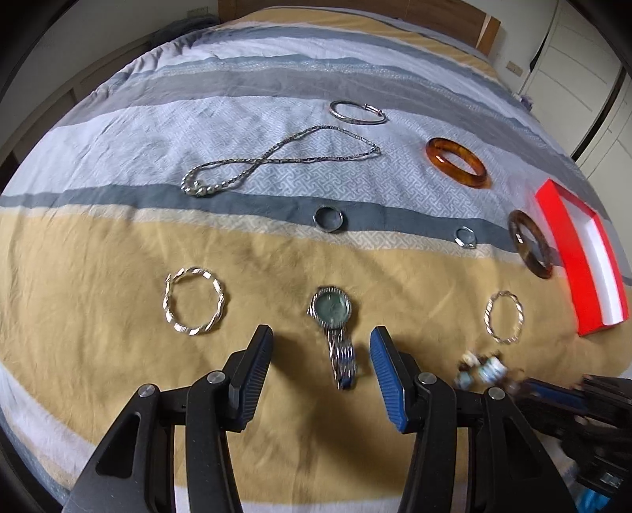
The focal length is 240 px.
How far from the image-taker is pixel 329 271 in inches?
5.64

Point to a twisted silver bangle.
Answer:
(193,301)

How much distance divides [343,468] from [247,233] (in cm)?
14.8

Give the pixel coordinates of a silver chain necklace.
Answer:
(275, 157)

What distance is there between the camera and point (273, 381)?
11.2cm

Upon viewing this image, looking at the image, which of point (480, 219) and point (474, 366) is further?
point (480, 219)

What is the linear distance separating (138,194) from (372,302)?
19.7 centimetres

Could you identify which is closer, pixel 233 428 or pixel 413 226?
pixel 233 428

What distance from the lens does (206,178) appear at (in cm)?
16.7

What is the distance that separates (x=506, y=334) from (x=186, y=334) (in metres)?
0.21

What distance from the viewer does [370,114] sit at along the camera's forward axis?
0.793ft

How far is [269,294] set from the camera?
13.3 cm

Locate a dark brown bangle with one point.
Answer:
[529,244]

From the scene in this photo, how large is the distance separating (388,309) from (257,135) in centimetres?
18.8

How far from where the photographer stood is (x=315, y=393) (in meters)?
0.11

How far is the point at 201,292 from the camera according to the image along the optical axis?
12.8 cm

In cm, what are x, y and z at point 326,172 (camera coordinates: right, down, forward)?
(0.4, -7.5, 18.1)

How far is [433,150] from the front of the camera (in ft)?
0.69

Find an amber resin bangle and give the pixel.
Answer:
[458, 162]

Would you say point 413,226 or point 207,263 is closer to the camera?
point 207,263

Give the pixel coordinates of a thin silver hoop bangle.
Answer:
(358, 112)

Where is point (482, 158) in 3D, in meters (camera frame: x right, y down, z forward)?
(0.205, -0.140, 0.237)
